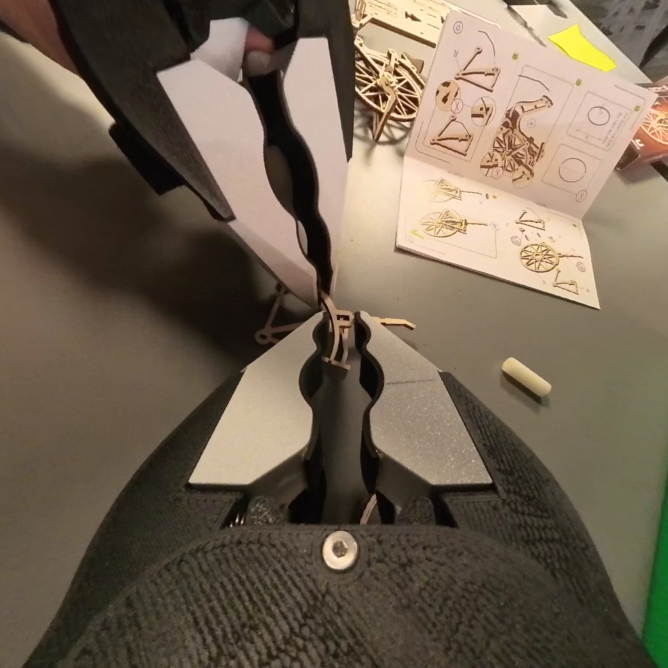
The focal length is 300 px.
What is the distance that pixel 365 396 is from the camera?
6.10 inches

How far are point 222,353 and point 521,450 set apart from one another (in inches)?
5.01

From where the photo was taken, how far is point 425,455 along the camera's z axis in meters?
0.068

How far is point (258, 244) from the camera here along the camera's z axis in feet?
0.391

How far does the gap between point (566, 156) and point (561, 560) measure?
0.292 meters

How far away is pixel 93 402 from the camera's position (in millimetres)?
128

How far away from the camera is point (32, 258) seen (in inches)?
5.70

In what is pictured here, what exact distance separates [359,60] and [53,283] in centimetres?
26.3

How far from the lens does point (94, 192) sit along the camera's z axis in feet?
0.538

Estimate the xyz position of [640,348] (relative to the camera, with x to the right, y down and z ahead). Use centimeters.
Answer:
(22.6, 1.1, 21.3)

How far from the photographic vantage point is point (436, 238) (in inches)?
8.15

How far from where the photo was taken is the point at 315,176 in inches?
4.88

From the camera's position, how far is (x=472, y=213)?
0.734 feet

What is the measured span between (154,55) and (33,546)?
16.2 cm

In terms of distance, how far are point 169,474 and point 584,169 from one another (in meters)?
0.332

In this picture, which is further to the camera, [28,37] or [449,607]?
[28,37]

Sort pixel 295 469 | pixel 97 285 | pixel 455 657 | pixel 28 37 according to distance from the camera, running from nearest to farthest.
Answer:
pixel 455 657 → pixel 295 469 → pixel 28 37 → pixel 97 285

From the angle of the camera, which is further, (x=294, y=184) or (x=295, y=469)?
(x=294, y=184)

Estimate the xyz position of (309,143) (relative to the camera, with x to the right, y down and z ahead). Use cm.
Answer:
(-0.9, -7.4, 11.8)

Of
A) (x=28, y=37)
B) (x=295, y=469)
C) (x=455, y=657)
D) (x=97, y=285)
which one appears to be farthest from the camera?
(x=97, y=285)

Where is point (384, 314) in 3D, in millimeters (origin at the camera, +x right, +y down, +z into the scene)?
(30, -12, 176)

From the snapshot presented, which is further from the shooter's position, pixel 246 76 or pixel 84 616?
pixel 246 76

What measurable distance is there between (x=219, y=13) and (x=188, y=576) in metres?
0.145
